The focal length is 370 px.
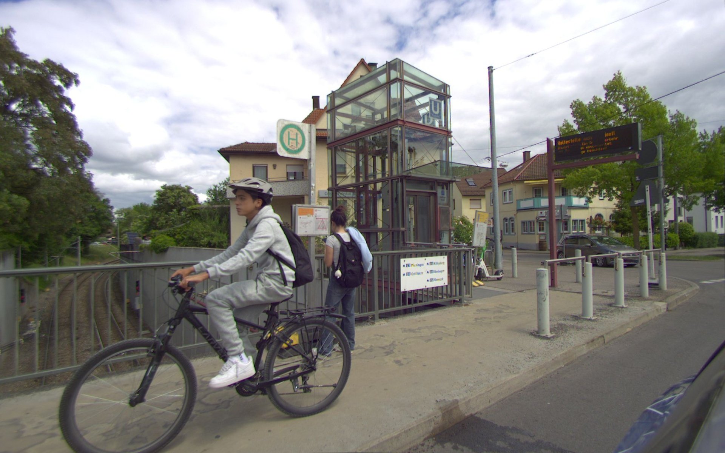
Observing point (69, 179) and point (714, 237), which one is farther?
point (714, 237)

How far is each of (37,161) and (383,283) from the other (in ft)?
92.4

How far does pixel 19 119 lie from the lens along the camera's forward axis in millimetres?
26606

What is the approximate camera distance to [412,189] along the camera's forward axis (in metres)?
8.76

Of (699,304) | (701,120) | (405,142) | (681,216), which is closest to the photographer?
(699,304)

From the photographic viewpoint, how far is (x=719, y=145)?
71.2ft

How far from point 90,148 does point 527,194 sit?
1505 inches

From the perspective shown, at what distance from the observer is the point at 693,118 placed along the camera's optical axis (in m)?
23.4

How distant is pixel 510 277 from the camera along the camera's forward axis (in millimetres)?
10499

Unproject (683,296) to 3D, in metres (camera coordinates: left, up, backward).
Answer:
(-6.66, -1.46, -7.67)

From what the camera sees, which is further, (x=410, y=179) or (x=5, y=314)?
(x=5, y=314)

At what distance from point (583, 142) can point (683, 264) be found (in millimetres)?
13591

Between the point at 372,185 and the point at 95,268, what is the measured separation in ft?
23.2

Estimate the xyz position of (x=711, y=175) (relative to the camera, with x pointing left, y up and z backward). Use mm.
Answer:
(-24679, 3125, -26177)

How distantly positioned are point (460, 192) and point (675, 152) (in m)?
30.8

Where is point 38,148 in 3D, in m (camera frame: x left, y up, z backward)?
(20.45, 4.51, -24.00)

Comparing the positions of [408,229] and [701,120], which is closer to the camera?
[408,229]

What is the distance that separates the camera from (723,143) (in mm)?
21482

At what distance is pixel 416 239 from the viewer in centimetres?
819

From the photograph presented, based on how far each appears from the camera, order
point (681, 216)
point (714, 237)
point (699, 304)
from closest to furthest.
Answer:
point (699, 304) < point (714, 237) < point (681, 216)

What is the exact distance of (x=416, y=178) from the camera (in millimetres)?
8783

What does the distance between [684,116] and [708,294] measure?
18.3 metres

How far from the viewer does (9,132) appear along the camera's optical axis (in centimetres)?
2341
